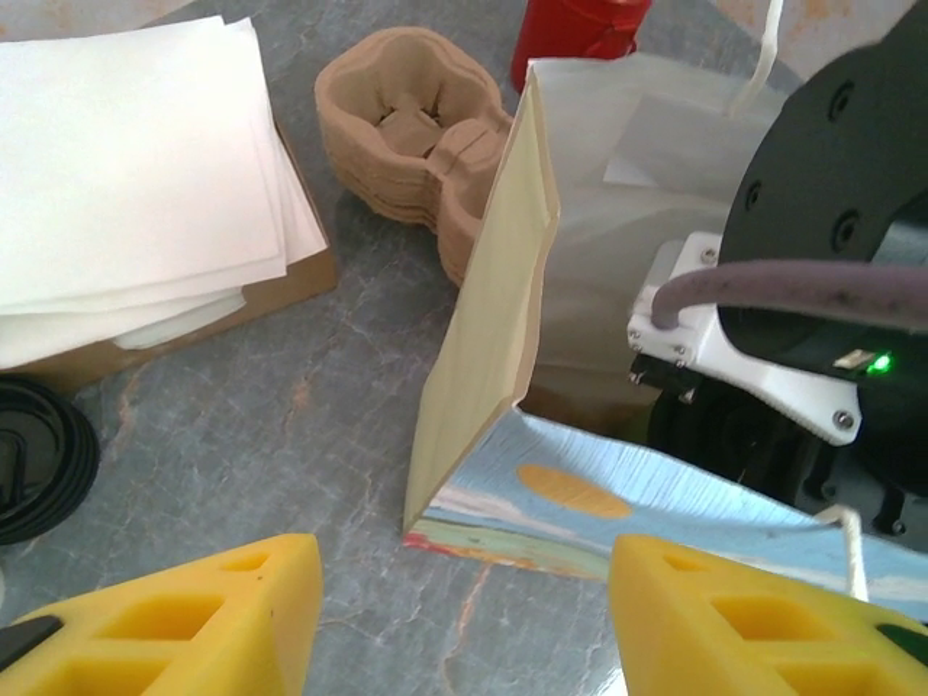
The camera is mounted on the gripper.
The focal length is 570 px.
What's the forward offset of the red cup @ 580,29 from the fingertips along the tool axis? Report lengths in cm. Number only.
Answer:
41.3
how much left or right till im lined up with the black lid @ 36,457
Report lengths in cm.
Answer:
24.4 left
In the wrist camera's image, what's the vertical gap between the red cup @ 580,29 and the gripper's pointing direction? Report lengths in cm.
Answer:
10.2 up
Compute the distance along the gripper's forward axis from the finger tips to the black lid @ 36,457. Report lengths in cm. Number only.
Answer:
19.1
How far across, left or right, is the red cup @ 580,29 from the jaws? Report lengths in cm.
Answer:
8.4 right
